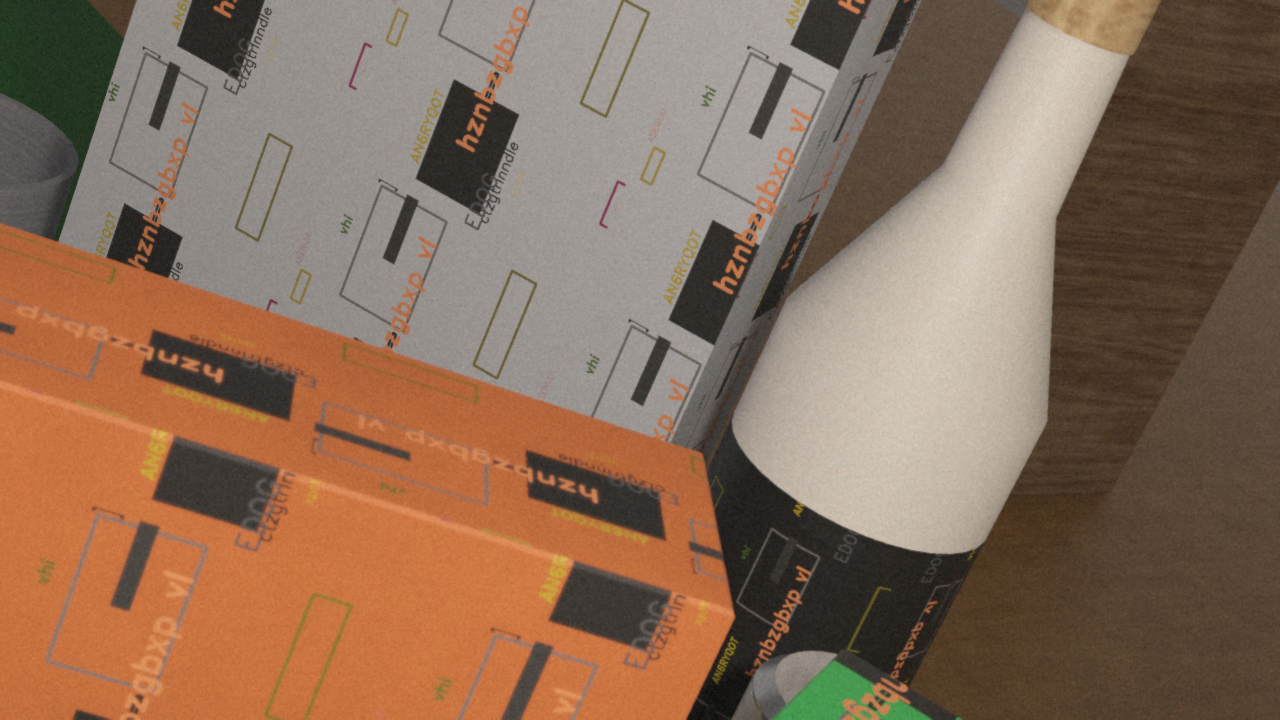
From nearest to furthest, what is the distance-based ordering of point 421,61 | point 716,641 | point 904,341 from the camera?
point 716,641 → point 904,341 → point 421,61

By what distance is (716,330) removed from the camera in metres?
0.646

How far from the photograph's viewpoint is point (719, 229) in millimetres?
638

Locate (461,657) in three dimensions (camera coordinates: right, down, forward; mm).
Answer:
(-30, 51, 407)

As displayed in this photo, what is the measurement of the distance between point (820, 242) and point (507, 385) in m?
3.204

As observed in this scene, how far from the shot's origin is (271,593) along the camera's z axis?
39.9cm

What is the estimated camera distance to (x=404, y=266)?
678 mm

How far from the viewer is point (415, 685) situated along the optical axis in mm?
409

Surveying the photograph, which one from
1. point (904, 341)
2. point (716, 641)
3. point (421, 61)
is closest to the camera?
point (716, 641)

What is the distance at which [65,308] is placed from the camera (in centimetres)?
41.0

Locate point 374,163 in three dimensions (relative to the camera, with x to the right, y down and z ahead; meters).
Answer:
(-0.075, -0.055, 0.674)

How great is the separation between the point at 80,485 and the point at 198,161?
32.0 cm

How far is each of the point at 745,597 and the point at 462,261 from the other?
127 mm

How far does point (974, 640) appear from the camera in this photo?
279.5 centimetres

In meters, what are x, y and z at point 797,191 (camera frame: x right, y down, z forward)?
(0.042, -0.045, 0.643)

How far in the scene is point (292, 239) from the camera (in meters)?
0.690

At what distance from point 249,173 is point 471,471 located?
0.297 metres

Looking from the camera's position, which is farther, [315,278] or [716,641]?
[315,278]

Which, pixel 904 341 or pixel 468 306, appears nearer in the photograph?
pixel 904 341

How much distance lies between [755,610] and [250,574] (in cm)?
25.0

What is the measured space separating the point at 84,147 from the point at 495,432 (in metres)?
0.634

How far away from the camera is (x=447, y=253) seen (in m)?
0.672
